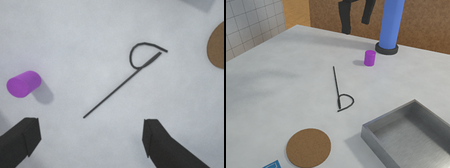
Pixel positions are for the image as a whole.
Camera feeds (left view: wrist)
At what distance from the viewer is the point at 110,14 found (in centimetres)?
23.5

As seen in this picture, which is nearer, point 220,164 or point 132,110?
point 132,110

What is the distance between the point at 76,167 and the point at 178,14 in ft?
1.32

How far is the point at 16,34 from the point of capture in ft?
0.80

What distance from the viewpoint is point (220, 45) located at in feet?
0.82

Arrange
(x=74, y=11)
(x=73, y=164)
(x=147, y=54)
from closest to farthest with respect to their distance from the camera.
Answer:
(x=74, y=11) < (x=147, y=54) < (x=73, y=164)

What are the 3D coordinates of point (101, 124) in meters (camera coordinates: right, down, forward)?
(-0.022, 0.089, 0.310)

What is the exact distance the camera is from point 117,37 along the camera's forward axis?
248 millimetres

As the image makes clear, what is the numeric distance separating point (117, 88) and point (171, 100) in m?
0.12

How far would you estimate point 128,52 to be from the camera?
0.26 meters

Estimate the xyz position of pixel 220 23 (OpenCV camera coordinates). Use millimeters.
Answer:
(187, -104, 241)

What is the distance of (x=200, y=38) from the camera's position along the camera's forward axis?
0.821 ft

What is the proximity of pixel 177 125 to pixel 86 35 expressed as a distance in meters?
0.27

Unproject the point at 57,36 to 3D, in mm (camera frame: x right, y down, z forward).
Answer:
(-96, -84, 247)

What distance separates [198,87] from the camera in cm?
28.3

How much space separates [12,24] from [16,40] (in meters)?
0.03

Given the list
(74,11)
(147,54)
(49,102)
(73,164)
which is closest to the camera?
(74,11)

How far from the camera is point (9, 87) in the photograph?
23.0cm

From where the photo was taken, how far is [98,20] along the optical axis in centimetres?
23.9

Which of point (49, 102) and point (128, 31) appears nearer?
point (128, 31)

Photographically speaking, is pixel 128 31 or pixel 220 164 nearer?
pixel 128 31

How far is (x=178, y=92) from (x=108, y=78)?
0.477 feet

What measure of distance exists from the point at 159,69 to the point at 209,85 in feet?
0.36
